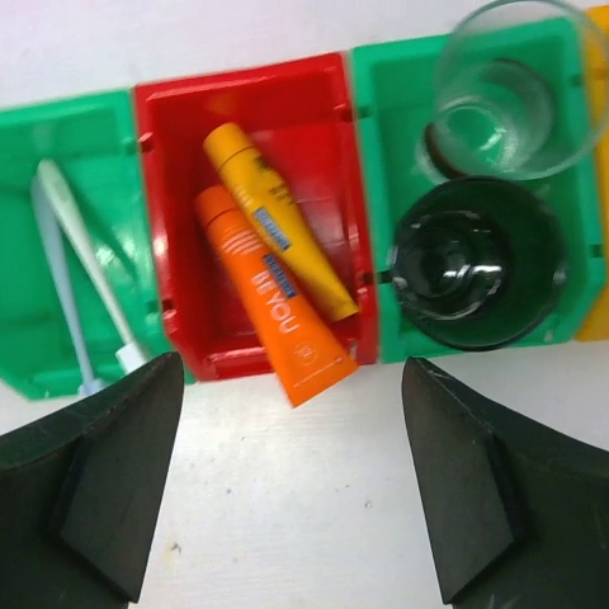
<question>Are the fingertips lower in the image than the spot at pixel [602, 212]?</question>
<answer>Yes.</answer>
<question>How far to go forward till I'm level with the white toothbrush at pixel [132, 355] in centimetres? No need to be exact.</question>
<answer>9 cm.</answer>
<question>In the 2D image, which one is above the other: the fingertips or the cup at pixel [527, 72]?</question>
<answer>The cup at pixel [527, 72].</answer>
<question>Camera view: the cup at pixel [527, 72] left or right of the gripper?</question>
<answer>Right.</answer>
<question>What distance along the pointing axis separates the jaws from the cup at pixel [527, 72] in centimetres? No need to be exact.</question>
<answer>18 cm.</answer>
